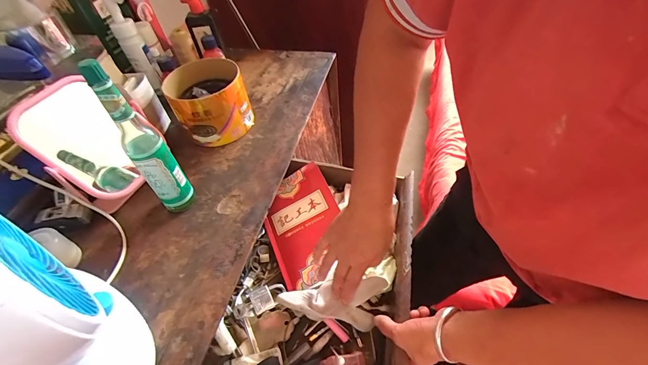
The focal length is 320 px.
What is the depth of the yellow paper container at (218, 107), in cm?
60.5
